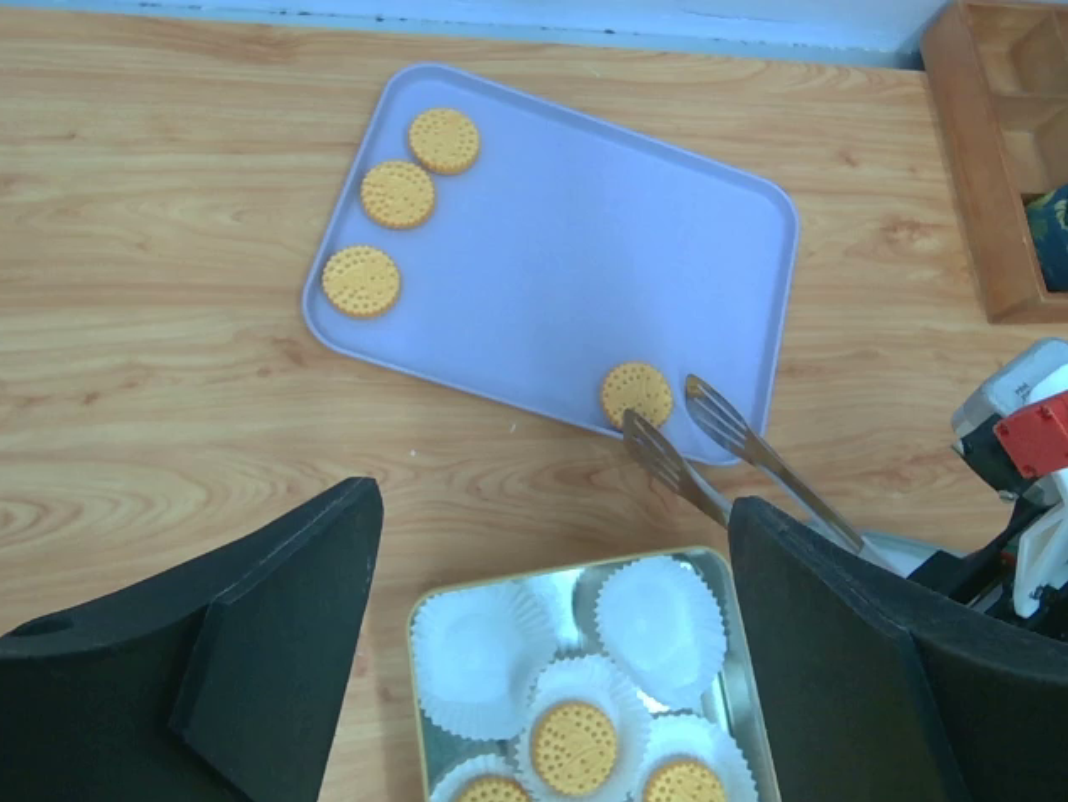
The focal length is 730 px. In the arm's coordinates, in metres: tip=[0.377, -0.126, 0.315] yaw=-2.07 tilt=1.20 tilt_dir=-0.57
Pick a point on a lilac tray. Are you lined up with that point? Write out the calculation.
Lilac tray: pixel (598, 253)
Going straight down, the gripper lands at: (465, 595)
Gap right in the image: about 0.079 m
Gap up in the image: about 0.232 m
Image right, in the arm's axes = (cos(yaw), sin(yaw)) = (cos(-2.07), sin(-2.07)) = (-0.479, -0.878)
Image up, in the arm's axes = (-sin(yaw), cos(yaw)) = (0.878, -0.479)
Move = gap right * image right + gap up * image up = 0.079 * (-0.479, -0.878) + 0.232 * (0.878, -0.479) = (0.166, -0.180) m
Goal = tip + move = (0.377, -0.126) + (0.166, -0.180) = (0.543, -0.306) m
Distance to move = sqrt(0.166^2 + (-0.180)^2) = 0.245 m
Lined up (within 0.02 m)? 0.245 >= 0.02, so no
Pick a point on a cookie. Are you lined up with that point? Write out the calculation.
Cookie: pixel (396, 189)
Going straight down, the gripper lands at: (465, 595)
Gap right in the image: about -0.061 m
Gap up in the image: about 0.256 m
Image right, in the arm's axes = (cos(yaw), sin(yaw)) = (cos(-2.07), sin(-2.07)) = (-0.479, -0.878)
Image up, in the arm's axes = (-sin(yaw), cos(yaw)) = (0.878, -0.479)
Move = gap right * image right + gap up * image up = -0.061 * (-0.479, -0.878) + 0.256 * (0.878, -0.479) = (0.254, -0.069) m
Goal = tip + move = (0.377, -0.126) + (0.254, -0.069) = (0.631, -0.195) m
Distance to move = sqrt(0.254^2 + (-0.069)^2) = 0.263 m
Lined up (within 0.02 m)? 0.263 >= 0.02, so no
